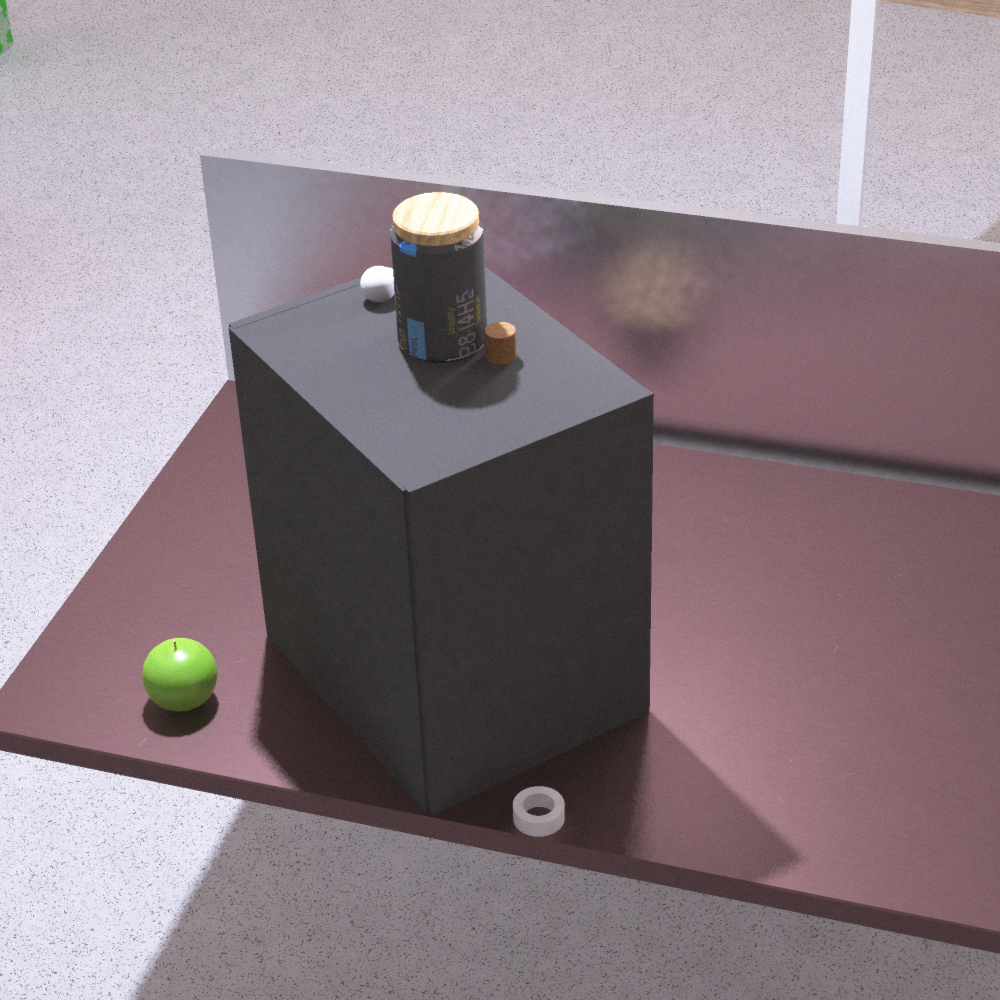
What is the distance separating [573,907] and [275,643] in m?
0.868

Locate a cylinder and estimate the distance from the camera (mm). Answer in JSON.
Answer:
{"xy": [500, 343], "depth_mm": 2082}

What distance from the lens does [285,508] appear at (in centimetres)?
221.3

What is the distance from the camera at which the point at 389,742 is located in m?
2.196

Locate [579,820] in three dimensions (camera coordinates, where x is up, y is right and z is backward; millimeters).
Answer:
(-321, 80, -2163)

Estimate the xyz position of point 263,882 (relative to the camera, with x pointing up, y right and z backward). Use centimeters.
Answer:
(-55.4, -34.3, -312.5)

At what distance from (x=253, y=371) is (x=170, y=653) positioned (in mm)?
333

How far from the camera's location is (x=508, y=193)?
2.566m

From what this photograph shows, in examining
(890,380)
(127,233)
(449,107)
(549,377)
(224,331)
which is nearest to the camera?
(549,377)

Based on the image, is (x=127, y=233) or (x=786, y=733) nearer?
(x=786, y=733)

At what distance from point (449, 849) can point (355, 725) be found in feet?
3.103

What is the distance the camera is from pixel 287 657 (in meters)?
2.376

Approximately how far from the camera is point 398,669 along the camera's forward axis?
6.895ft

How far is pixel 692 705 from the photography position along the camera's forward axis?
229.5 cm

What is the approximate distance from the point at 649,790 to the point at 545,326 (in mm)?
482

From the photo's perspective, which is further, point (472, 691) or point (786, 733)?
point (786, 733)

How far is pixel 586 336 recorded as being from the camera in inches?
104.42

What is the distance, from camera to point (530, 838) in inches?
84.51
